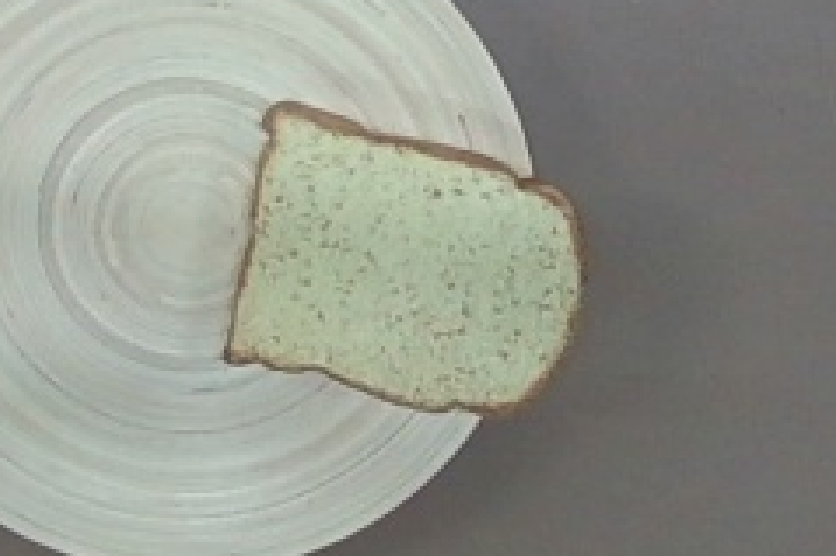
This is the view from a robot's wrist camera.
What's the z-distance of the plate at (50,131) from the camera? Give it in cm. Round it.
Maybe 59cm.
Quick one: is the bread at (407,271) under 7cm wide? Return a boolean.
False
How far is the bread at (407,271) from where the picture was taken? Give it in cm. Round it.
I'd estimate 56cm.
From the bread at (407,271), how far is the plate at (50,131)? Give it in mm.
That's roughly 165mm.
